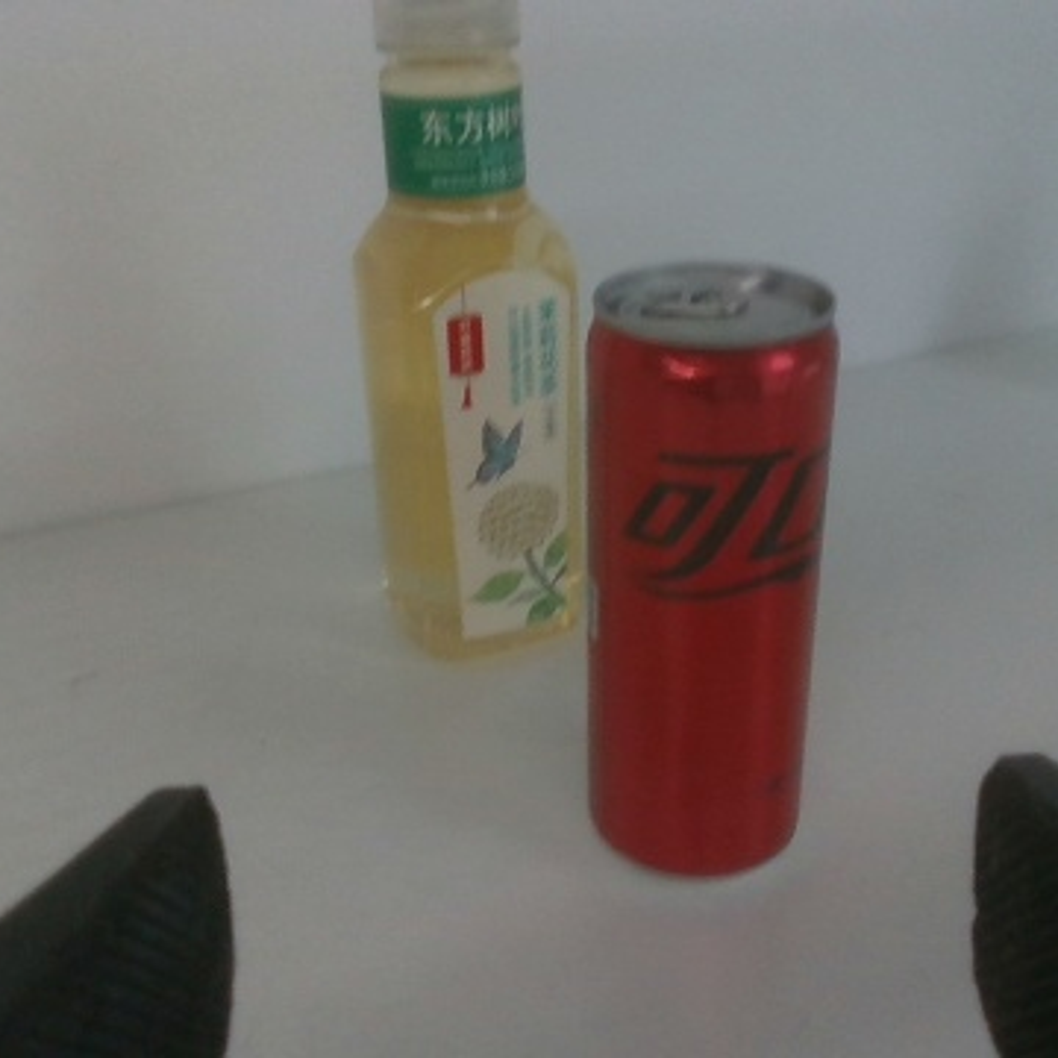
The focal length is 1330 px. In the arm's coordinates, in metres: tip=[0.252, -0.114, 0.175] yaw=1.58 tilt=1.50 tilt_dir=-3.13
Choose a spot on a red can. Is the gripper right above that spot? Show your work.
Red can: at (712, 333)
Where the gripper would land: below the image
Offset right in the image ~ 0.027 m
Offset up in the image ~ 0.170 m
Image right, in the arm's axes = (cos(yaw), sin(yaw)) = (cos(1.58), sin(1.58)) = (-0.009, 1.000)
Image up, in the arm's axes = (-sin(yaw), cos(yaw)) = (-1.000, -0.009)
Move = offset right * image right + offset up * image up = 0.027 * (-0.009, 1.000) + 0.170 * (-1.000, -0.009) = (-0.170, 0.025) m
New position = tip + move = (0.252, -0.114) + (-0.170, 0.025) = (0.082, -0.089) m
Length of the move = sqrt((-0.170)**2 + 0.025**2) = 0.172 m
Lined up (within 0.02 m)? 0.172 >= 0.02, so no
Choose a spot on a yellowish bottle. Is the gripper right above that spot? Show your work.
Yellowish bottle: at (462, 260)
Where the gripper would land: below the image
Offset right in the image ~ -0.031 m
Offset up in the image ~ 0.274 m
Image right, in the arm's axes = (cos(yaw), sin(yaw)) = (cos(1.58), sin(1.58)) = (-0.009, 1.000)
Image up, in the arm's axes = (-sin(yaw), cos(yaw)) = (-1.000, -0.009)
Move = offset right * image right + offset up * image up = -0.031 * (-0.009, 1.000) + 0.274 * (-1.000, -0.009) = (-0.274, -0.033) m
New position = tip + move = (0.252, -0.114) + (-0.274, -0.033) = (-0.022, -0.147) m
Length of the move = sqrt((-0.274)**2 + (-0.033)**2) = 0.276 m
Lined up (within 0.02 m)? 0.276 >= 0.02, so no
